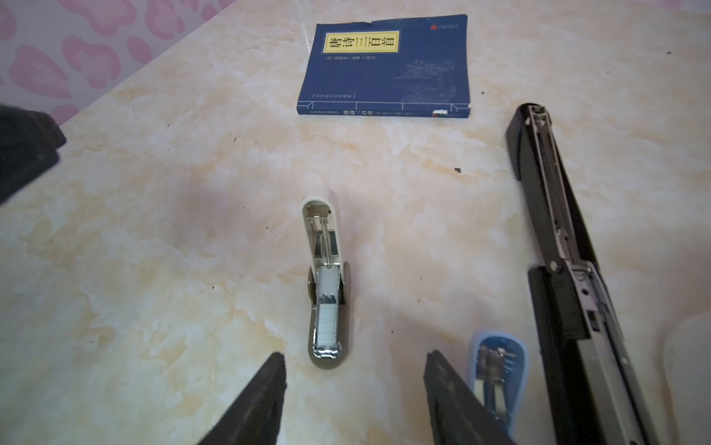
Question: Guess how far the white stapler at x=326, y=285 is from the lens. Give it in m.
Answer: The white stapler at x=326, y=285 sits about 0.171 m away.

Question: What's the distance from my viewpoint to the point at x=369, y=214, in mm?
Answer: Approximately 219 mm.

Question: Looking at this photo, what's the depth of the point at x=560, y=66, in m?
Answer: Maybe 0.279 m.

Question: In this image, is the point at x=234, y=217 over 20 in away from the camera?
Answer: nope

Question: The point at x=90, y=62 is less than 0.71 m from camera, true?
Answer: yep

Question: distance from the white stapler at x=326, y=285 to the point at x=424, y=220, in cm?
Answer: ~9.8 cm

